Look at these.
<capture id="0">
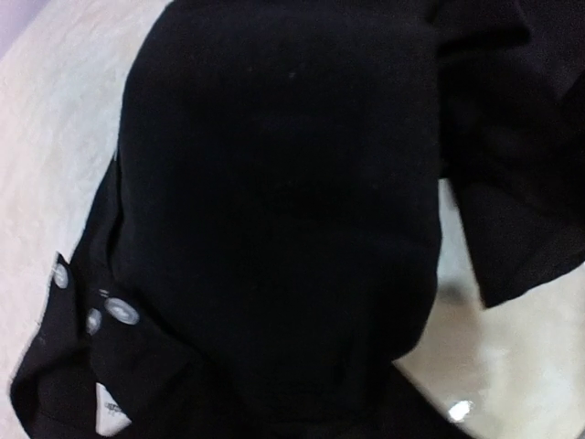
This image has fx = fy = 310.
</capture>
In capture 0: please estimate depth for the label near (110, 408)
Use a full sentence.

The label near (110, 408) has a depth from the camera of 103 millimeters.

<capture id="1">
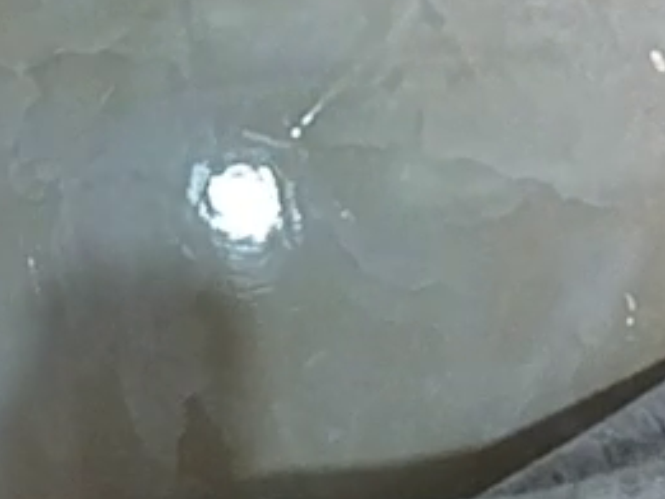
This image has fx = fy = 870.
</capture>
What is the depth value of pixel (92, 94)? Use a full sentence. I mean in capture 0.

Along the camera's viewing axis, pixel (92, 94) is 187 millimeters out.

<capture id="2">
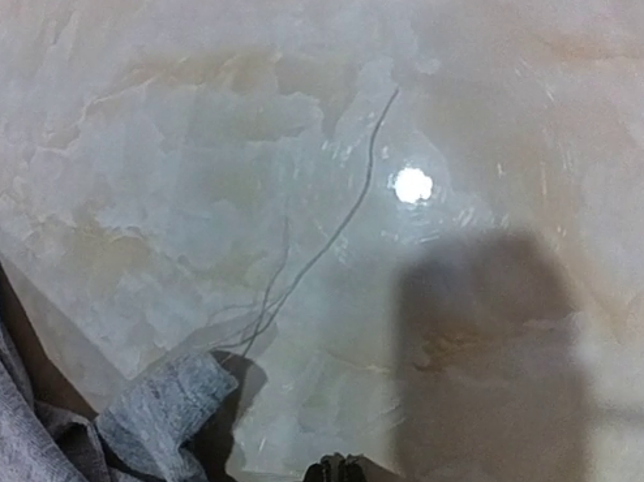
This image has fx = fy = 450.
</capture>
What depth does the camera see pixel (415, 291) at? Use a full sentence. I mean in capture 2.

Relative to the camera, pixel (415, 291) sits at a depth of 93 millimeters.

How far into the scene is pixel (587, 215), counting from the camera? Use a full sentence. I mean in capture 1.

In camera coordinates, pixel (587, 215) has a depth of 158 millimeters.

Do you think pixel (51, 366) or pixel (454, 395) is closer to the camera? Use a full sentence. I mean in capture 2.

In the depth comparison of pixel (51, 366) and pixel (454, 395), the closer one is pixel (454, 395).

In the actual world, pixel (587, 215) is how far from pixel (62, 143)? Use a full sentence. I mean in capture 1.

The straight-line distance between pixel (587, 215) and pixel (62, 143) is 96 millimeters.

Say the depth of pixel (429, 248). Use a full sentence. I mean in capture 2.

The distance from the camera to pixel (429, 248) comes out to 92 millimeters.

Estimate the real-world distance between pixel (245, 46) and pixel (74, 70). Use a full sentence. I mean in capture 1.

The distance of pixel (245, 46) from pixel (74, 70) is about 31 millimeters.

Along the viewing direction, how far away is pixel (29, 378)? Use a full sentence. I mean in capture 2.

Along the camera's viewing axis, pixel (29, 378) is 124 millimeters out.

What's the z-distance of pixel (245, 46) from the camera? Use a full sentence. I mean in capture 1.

Pixel (245, 46) appears at a camera distance of 149 millimeters.

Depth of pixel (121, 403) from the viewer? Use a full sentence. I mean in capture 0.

The estimated depth of pixel (121, 403) from the camera is 100 millimeters.

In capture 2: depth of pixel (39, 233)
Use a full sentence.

From the lens, pixel (39, 233) is about 123 millimeters away.

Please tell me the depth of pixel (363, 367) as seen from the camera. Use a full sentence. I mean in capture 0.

Looking through the camera, pixel (363, 367) is about 91 millimeters away.

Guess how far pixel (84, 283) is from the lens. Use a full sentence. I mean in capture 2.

The distance from the camera to pixel (84, 283) comes out to 117 millimeters.

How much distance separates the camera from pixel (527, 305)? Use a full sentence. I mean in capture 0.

Pixel (527, 305) has a depth from the camera of 97 millimeters.

